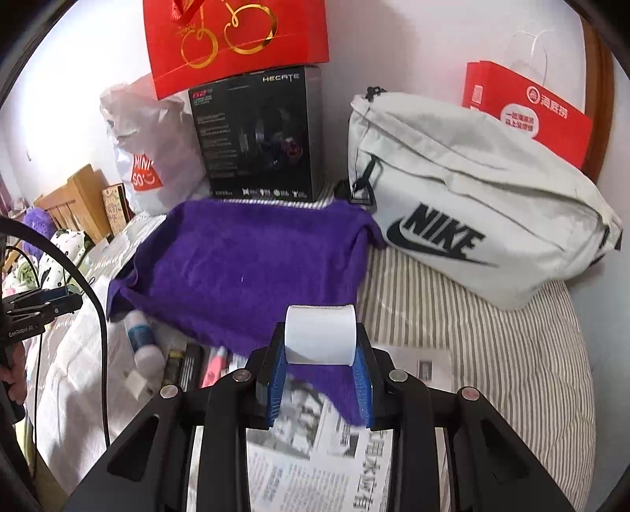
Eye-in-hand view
<question>Give me the direct distance from the spot at (354, 256) to the white roll seen at (321, 335). Answer in cm. Digits only.</question>
<answer>18.5</answer>
<question>Find the distance between the spot at (354, 256) and the camera. Answer in cm. Digits only.</question>
<answer>27.5</answer>
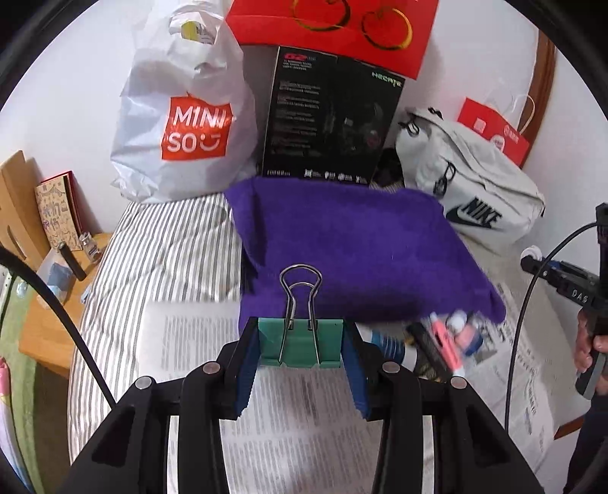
<question>Give me the direct distance from the green binder clip seen at (300, 344) to the black box seen at (331, 122). Answer in cm. Digits only.</question>
<answer>34.1</answer>
<question>Find the distance between the purple towel seen at (357, 251) and the camera. Answer in cm. Digits only.</question>
<answer>29.5</answer>
